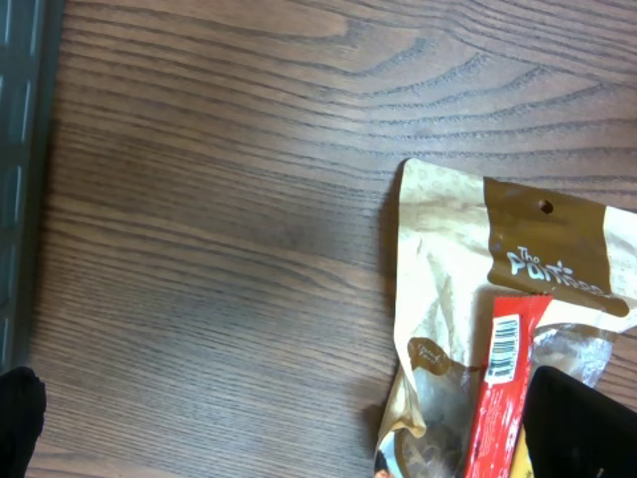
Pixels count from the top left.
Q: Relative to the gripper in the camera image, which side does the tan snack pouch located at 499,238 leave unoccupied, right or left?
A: left
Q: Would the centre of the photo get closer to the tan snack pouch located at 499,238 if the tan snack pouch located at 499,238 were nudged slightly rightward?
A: no
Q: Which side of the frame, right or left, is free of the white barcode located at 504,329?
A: left
